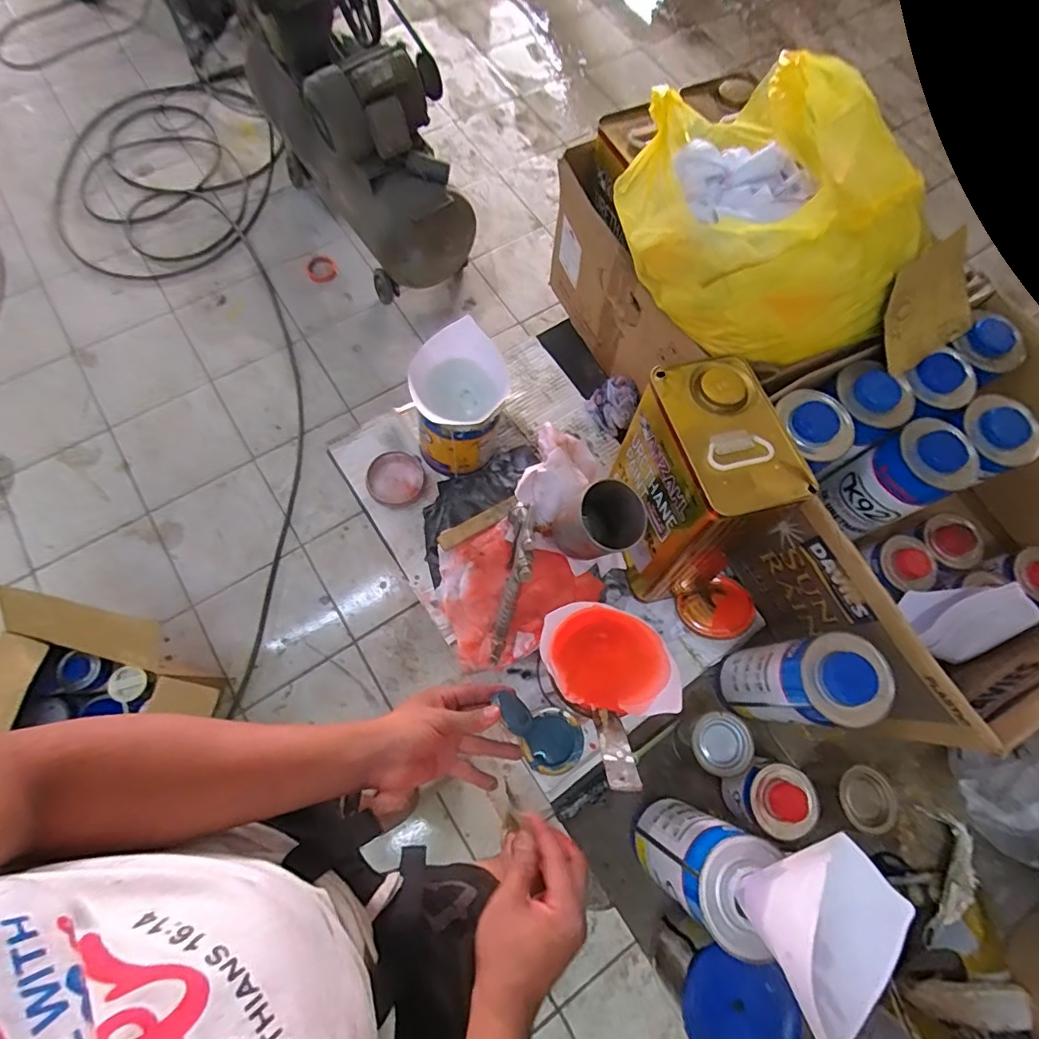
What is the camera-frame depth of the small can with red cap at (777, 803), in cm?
56.0
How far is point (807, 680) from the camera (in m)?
0.506
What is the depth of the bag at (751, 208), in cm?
51.6
